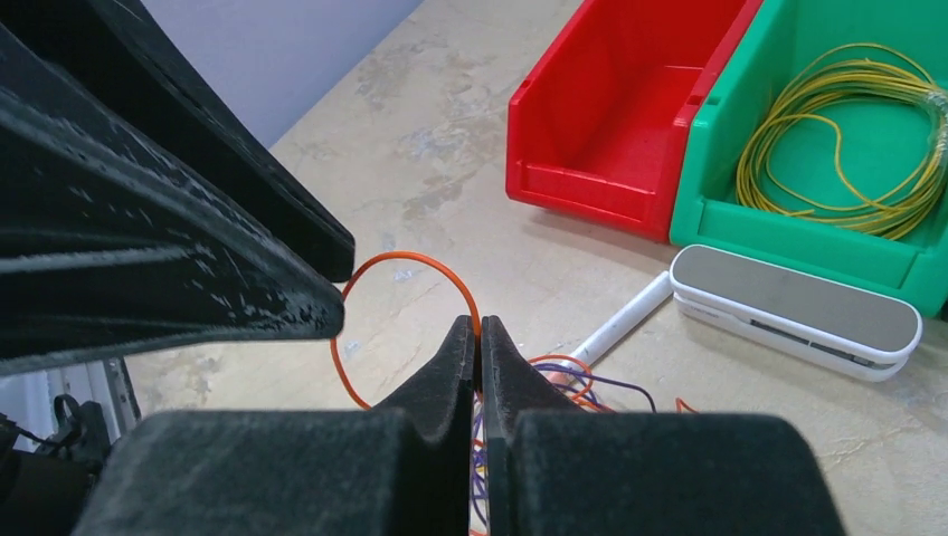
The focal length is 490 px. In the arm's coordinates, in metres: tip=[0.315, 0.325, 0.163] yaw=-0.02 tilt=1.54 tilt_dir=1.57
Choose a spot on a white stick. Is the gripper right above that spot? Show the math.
White stick: at (650, 298)
Spot straight below the gripper: (594, 456)
Gap right in the picture ≈ 0.047 m
Gap up in the picture ≈ 0.081 m
Picture right, in the arm's axes = (cos(yaw), sin(yaw)) = (cos(-0.02), sin(-0.02)) = (1.000, -0.020)
Picture up, in the arm's axes = (-sin(yaw), cos(yaw)) = (0.020, 1.000)
Move = gap right × picture right + gap up × picture up = 0.047 × (1.000, -0.020) + 0.081 × (0.020, 1.000) = (0.049, 0.080) m
Target = tip + move = (0.315, 0.325) + (0.049, 0.080) = (0.364, 0.405) m
Distance to move = √(0.049² + 0.080²) = 0.094 m
Lined up (within 0.02 m)? 0.094 ≥ 0.02, so no
